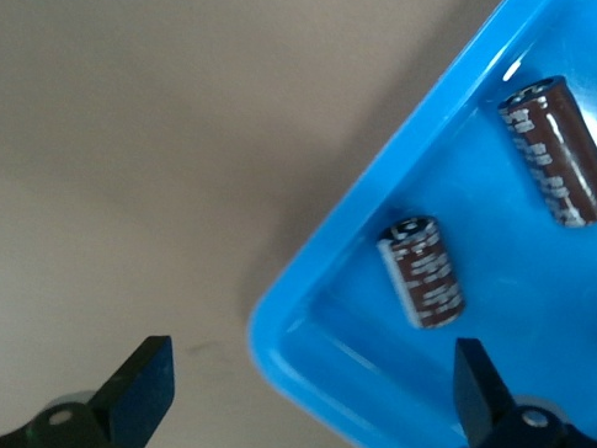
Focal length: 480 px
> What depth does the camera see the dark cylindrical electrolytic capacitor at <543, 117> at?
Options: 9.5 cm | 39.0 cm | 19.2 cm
19.2 cm
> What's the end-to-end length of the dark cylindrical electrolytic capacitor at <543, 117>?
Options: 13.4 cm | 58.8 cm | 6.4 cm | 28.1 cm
6.4 cm
